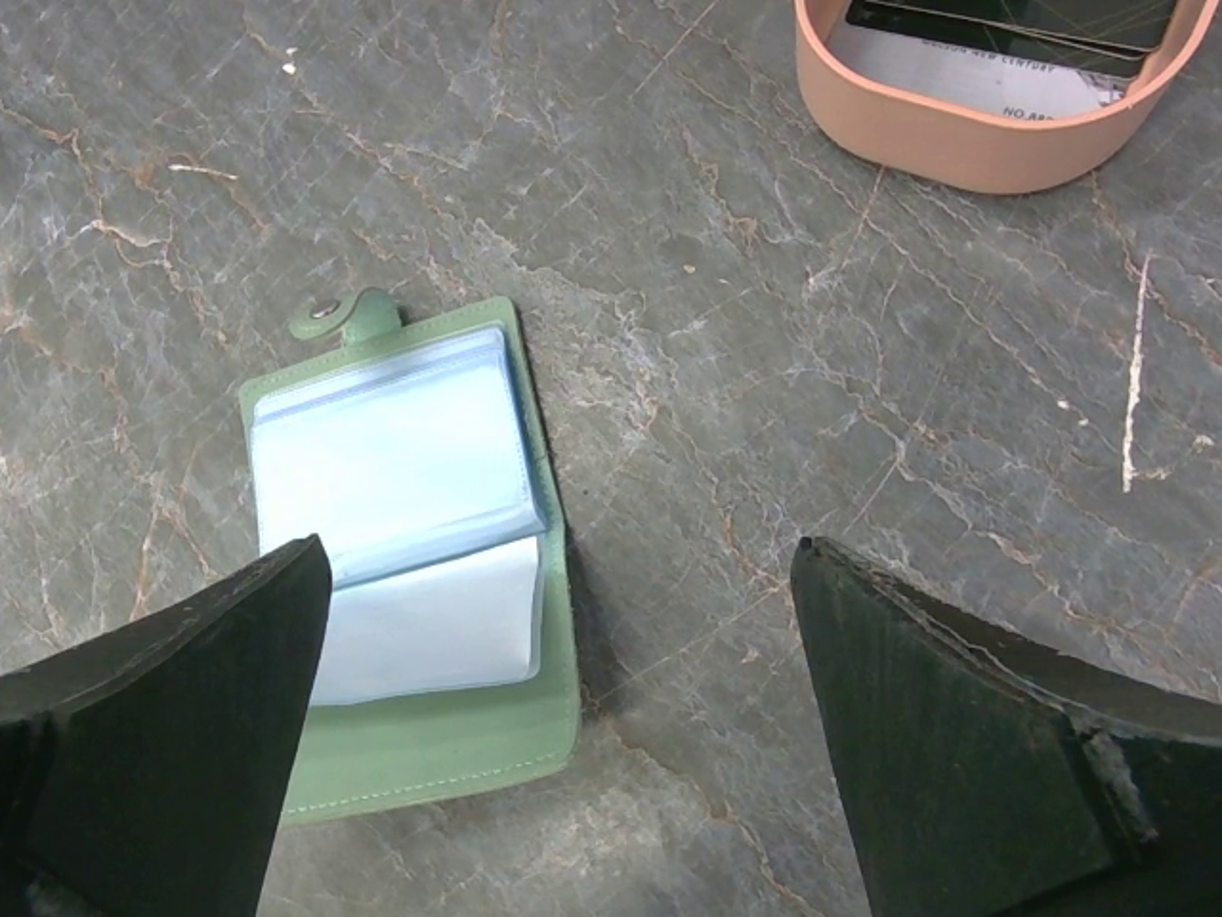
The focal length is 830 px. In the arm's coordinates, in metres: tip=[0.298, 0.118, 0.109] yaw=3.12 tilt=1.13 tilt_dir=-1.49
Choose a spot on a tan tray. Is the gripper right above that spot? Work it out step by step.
Tan tray: pixel (932, 138)
Where the gripper would land: (638, 593)
Offset right in the image ≈ 0.088 m
Offset up in the image ≈ 0.119 m
Image right, in the arm's axes = (cos(yaw), sin(yaw)) = (cos(3.12), sin(3.12)) = (-1.000, 0.022)
Image up, in the arm's axes = (-sin(yaw), cos(yaw)) = (-0.022, -1.000)
Move = offset right × image right + offset up × image up = 0.088 × (-1.000, 0.022) + 0.119 × (-0.022, -1.000) = (-0.091, -0.117) m
Target = tip + move = (0.298, 0.118) + (-0.091, -0.117) = (0.207, 0.001) m
Distance to move = √((-0.091)² + (-0.117)²) = 0.148 m
Lined up (within 0.02 m)? 0.148 ≥ 0.02, so no
